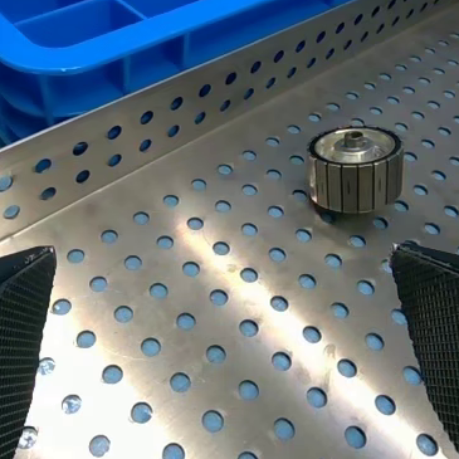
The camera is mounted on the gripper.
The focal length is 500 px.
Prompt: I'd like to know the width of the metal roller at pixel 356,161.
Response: 36 mm.

